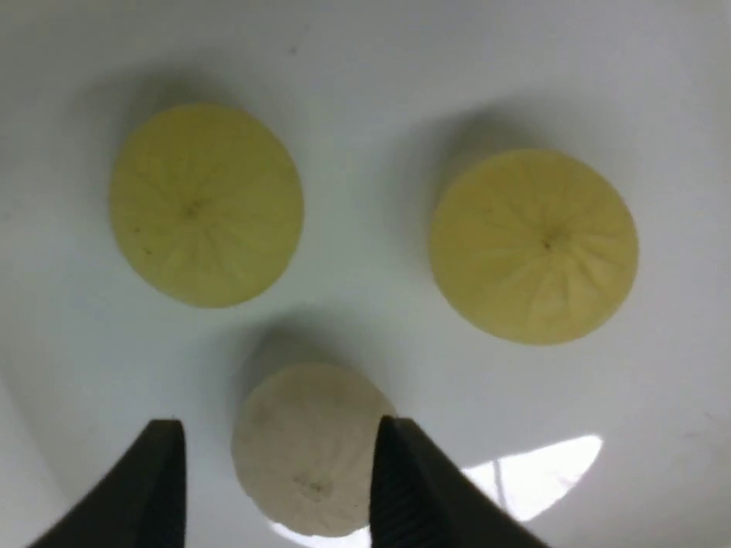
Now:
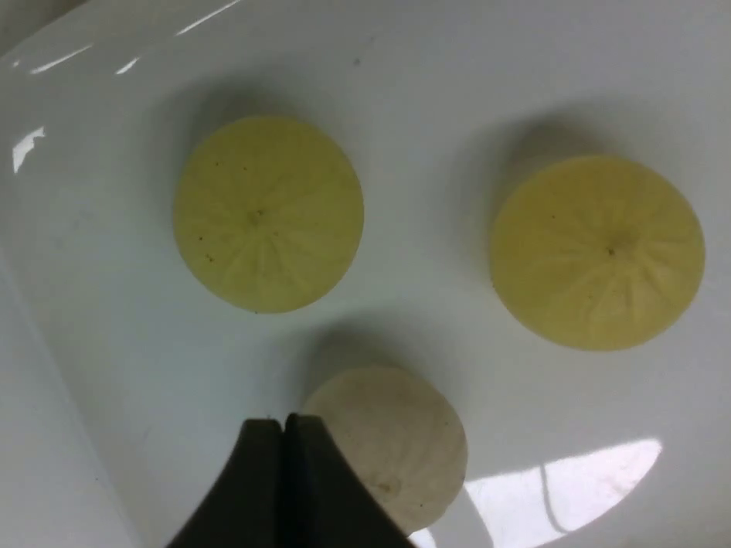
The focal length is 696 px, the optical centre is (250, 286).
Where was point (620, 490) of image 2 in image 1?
[565, 483]
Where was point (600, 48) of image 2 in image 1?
[538, 42]
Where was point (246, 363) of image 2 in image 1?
[186, 361]
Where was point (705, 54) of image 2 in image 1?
[639, 50]
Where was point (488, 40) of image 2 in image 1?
[428, 33]
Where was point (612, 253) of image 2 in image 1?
[549, 247]
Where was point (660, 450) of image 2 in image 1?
[601, 446]
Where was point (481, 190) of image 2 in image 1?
[421, 184]
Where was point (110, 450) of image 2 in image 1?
[43, 454]
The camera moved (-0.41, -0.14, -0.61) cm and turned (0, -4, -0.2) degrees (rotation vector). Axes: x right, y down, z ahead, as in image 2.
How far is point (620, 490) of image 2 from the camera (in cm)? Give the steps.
In image 1: (565, 483)
Lens distortion: small
Without the rotation = (565, 483) rotated by (0, 4, 0.2) degrees = (625, 491)
Parallax in x = 625 − 620 = 5 px, too small to triangulate
Depth ≈ 23.1 cm
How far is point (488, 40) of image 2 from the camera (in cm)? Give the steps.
In image 1: (428, 33)
Lens distortion: small
Without the rotation = (428, 33) rotated by (0, 4, 0.2) degrees = (482, 28)
Parallax in y = 28 − 40 = -12 px
Pixels from centre = 28 − 286 = -258 px
Depth = (focal length × move down − pixels from centre × move ahead) ÷ parallax = (696 × (-0.14) − (-258) × (-0.61)) ÷ (-12) = (-97.44 − 157.38) ÷ (-12) = -254.82 ÷ (-12) = 21.2 cm
